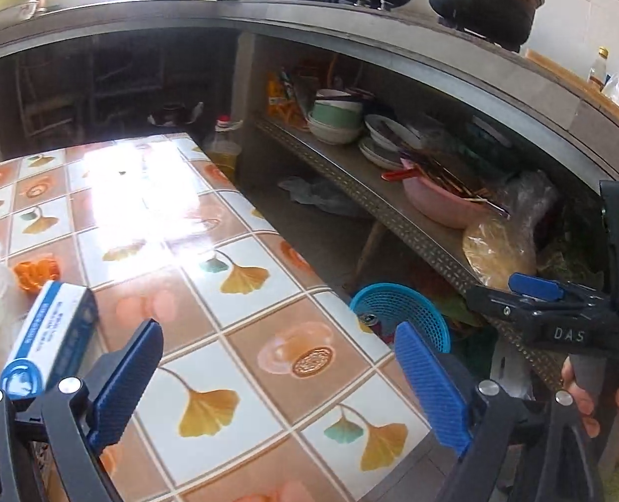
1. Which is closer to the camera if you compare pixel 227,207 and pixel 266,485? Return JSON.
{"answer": "pixel 266,485"}
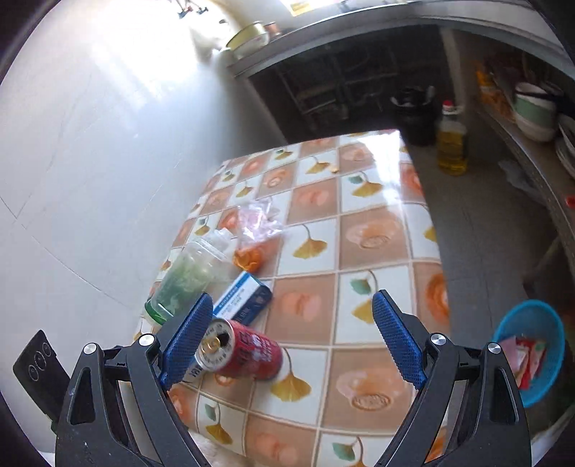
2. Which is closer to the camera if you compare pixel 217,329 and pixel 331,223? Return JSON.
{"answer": "pixel 217,329"}
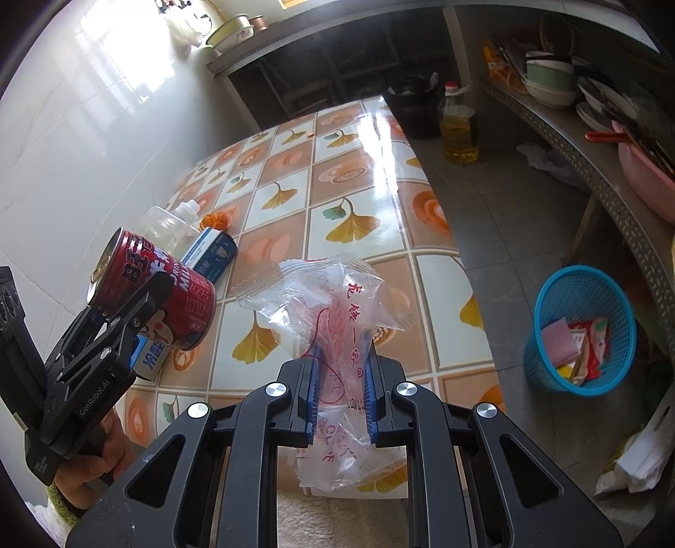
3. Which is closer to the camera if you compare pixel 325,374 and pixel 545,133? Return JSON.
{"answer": "pixel 325,374"}
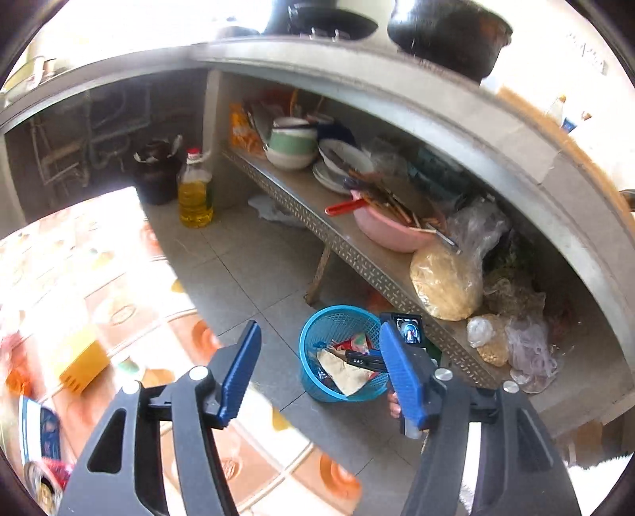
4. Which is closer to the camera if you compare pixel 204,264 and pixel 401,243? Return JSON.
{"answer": "pixel 401,243"}
